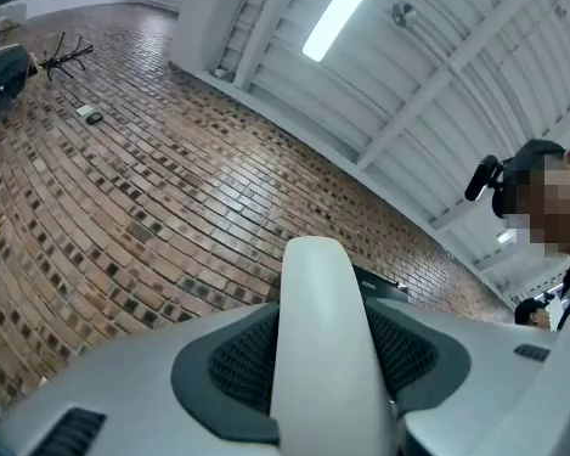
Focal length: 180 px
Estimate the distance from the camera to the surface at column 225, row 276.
Around 0.76 m
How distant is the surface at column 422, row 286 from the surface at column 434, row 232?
Around 1.10 m
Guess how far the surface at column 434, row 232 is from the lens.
Around 1.90 m
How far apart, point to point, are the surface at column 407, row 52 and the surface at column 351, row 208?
Around 1.53 m
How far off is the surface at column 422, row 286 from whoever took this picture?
Around 1.27 m
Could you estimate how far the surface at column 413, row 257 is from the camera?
Around 1.43 m
